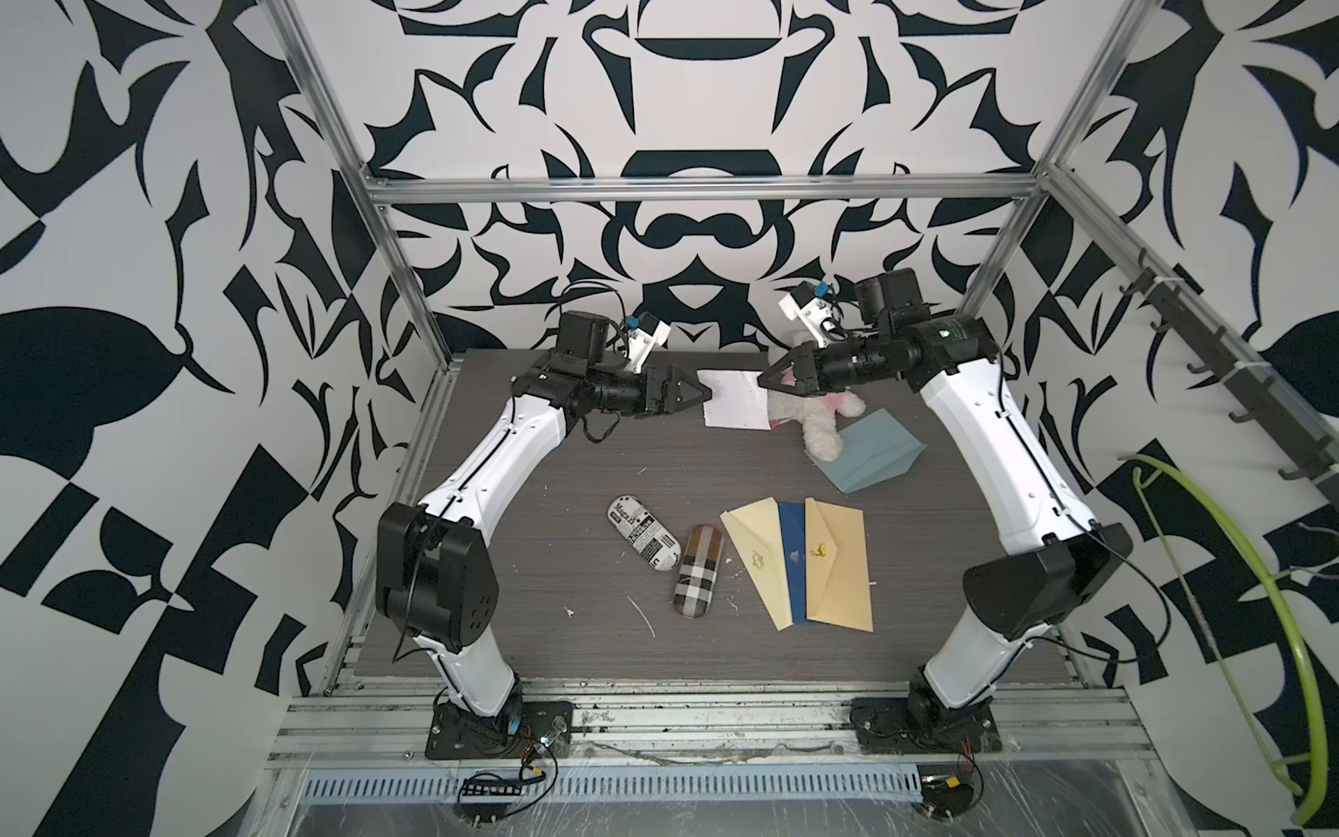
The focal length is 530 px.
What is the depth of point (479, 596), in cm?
48.6
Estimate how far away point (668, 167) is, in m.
0.928
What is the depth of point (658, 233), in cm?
103.1
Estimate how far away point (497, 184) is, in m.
0.940
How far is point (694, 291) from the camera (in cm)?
113.8
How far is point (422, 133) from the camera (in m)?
0.875
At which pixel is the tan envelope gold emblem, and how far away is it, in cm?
(837, 578), 88.4 cm
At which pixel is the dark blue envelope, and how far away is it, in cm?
(793, 515), 95.7 cm
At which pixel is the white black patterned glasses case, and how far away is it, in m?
(635, 523), 0.922 m
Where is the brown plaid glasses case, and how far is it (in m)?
(696, 579), 0.862 m
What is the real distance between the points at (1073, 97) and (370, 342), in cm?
126.6
